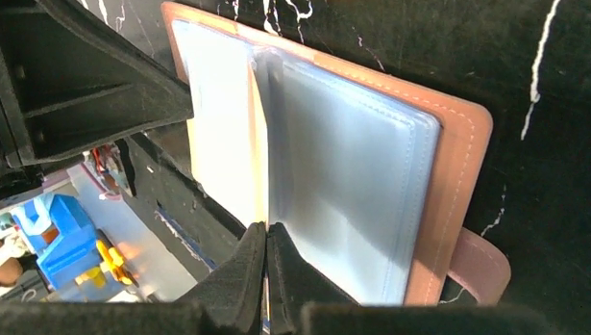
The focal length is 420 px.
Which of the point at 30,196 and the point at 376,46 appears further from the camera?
the point at 30,196

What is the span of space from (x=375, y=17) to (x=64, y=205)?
80.4 cm

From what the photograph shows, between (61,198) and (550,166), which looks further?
(61,198)

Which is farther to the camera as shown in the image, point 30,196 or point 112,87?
point 30,196

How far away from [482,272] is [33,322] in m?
0.126

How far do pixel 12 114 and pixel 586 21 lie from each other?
181 millimetres

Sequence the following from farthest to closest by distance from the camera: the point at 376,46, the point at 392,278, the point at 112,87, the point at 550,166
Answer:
the point at 112,87 > the point at 392,278 > the point at 376,46 > the point at 550,166

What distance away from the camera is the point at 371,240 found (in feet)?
0.487

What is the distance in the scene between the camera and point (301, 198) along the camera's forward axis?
0.172 m

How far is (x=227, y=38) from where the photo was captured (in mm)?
164

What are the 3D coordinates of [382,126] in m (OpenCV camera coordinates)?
(0.025, -0.012, 0.122)

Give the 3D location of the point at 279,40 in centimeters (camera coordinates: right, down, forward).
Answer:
(-0.6, -4.4, 14.7)

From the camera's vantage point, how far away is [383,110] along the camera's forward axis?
0.394 ft

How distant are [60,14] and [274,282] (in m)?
0.130

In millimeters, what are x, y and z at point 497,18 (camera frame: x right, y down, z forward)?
(45, -33, 96)

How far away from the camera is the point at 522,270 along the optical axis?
12.1 cm

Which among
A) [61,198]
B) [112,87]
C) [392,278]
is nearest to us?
[392,278]

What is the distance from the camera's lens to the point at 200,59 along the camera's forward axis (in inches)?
7.19

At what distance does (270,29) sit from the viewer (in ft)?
0.500

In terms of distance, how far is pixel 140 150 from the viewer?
356 millimetres

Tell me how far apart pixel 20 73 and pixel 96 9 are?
0.132 metres

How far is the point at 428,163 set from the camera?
0.377ft

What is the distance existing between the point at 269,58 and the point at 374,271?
0.285 ft
